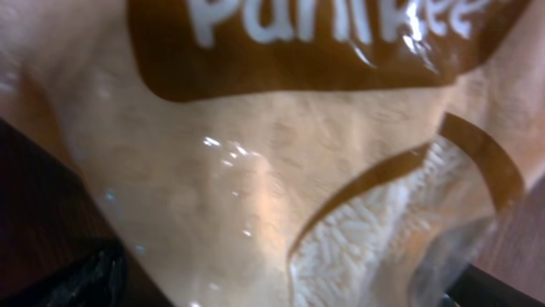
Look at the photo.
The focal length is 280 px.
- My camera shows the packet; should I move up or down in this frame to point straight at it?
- up
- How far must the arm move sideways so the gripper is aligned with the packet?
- 0.7 cm right
